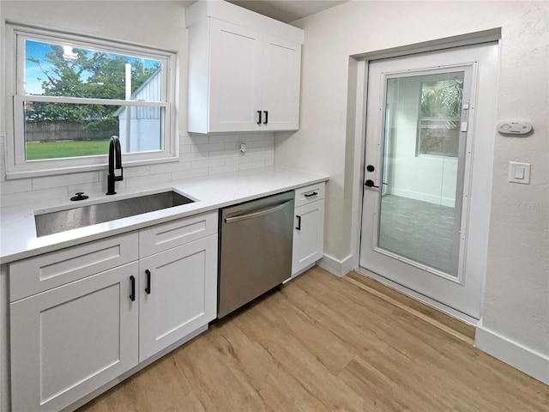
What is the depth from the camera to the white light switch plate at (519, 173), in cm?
184.6
